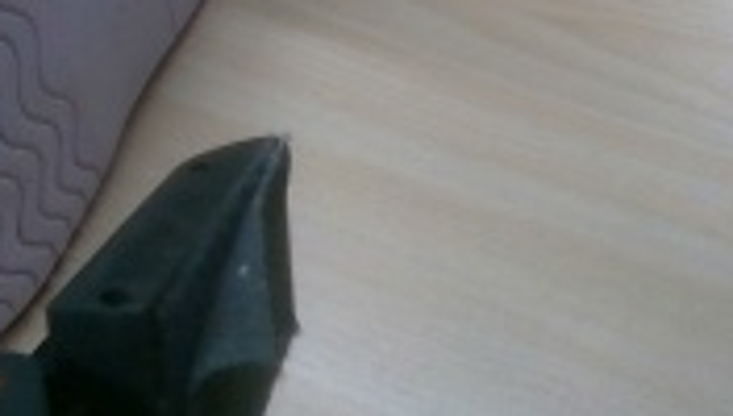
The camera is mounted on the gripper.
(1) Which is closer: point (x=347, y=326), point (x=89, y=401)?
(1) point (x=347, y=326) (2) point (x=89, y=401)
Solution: 2
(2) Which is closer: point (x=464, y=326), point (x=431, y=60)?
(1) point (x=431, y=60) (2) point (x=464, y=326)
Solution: 2
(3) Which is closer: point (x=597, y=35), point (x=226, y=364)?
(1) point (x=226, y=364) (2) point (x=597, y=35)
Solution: 1
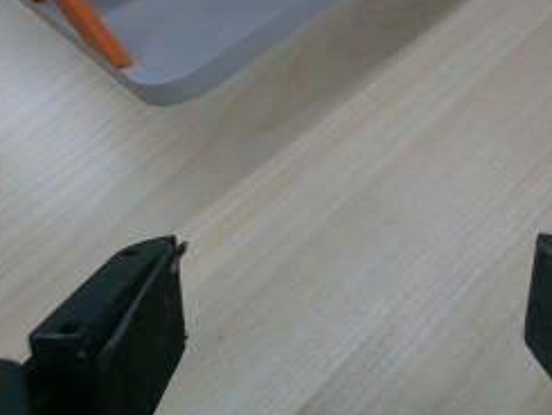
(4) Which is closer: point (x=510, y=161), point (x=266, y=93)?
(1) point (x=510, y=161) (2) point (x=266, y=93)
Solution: 1
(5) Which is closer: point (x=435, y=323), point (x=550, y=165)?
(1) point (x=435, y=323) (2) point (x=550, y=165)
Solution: 1
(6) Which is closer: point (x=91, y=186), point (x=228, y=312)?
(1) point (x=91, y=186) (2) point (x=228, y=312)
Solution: 2
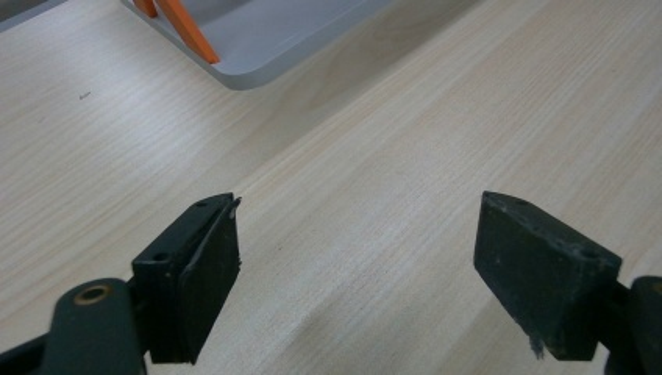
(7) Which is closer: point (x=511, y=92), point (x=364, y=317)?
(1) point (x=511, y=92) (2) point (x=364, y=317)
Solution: 2
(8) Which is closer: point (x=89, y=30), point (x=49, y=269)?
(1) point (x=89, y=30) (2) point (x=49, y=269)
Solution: 2
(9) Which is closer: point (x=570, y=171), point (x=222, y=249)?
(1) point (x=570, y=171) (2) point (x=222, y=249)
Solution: 2
